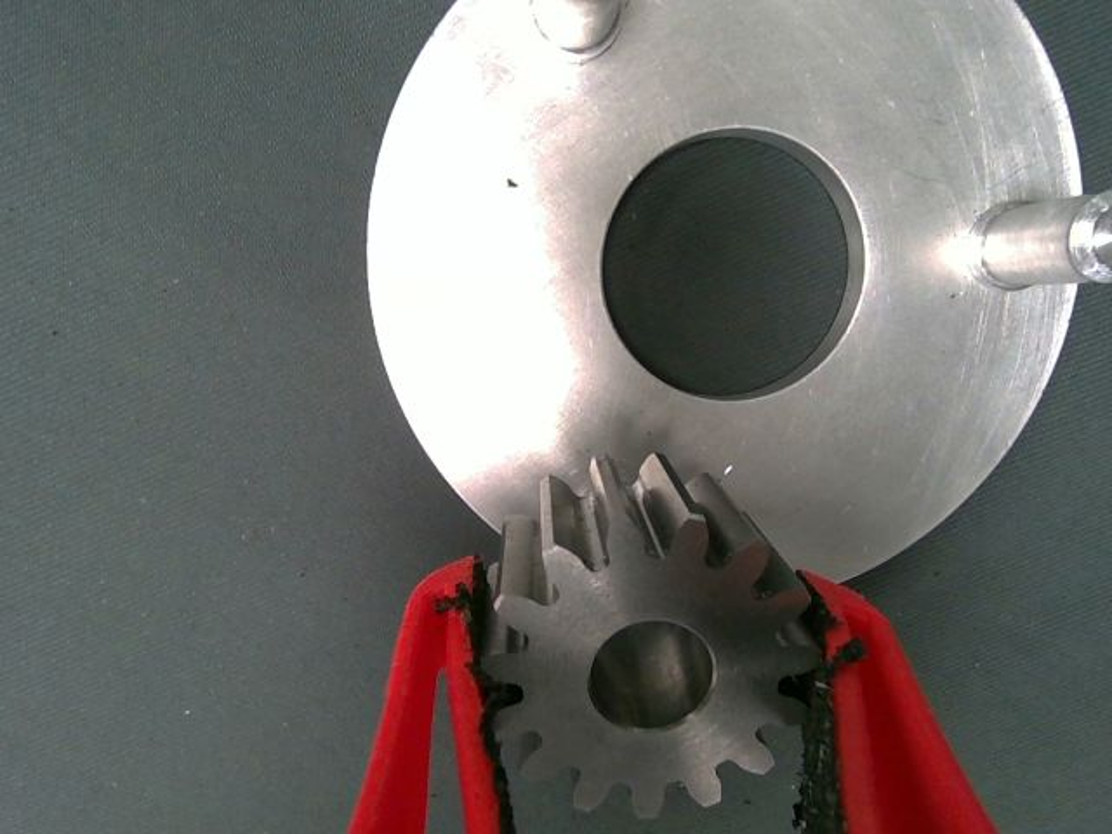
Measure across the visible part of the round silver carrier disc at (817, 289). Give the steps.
Physical size ~ 13.2 cm
Edge pixels: (370, 289), (1074, 289)
Size in the image = 1074 - 370 = 704 px
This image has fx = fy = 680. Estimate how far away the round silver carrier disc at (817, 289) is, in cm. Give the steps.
Depth = focal length * physical size / size in the image = 680 * 13.2 / 704 = 12.8 cm
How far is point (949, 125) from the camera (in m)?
0.120
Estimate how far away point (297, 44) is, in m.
0.120
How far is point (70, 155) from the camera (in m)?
0.121
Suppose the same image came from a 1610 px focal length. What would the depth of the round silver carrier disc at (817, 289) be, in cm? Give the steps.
Depth = focal length * physical size / size in the image = 1610 * 13.2 / 704 = 30.2 cm
